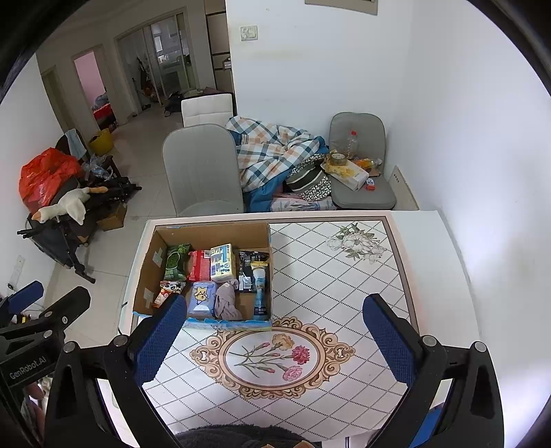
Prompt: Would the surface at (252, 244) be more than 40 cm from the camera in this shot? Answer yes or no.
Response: Yes.

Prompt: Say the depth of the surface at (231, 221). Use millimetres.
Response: 687 mm, roughly.

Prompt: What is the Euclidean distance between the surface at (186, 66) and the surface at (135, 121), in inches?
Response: roughly 59.4 in

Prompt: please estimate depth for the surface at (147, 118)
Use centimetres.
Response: It's roughly 318.3 cm from the lens.

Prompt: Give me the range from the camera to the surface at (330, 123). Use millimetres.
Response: Estimated at 1151 mm.

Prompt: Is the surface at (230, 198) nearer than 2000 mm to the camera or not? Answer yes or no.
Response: Yes.

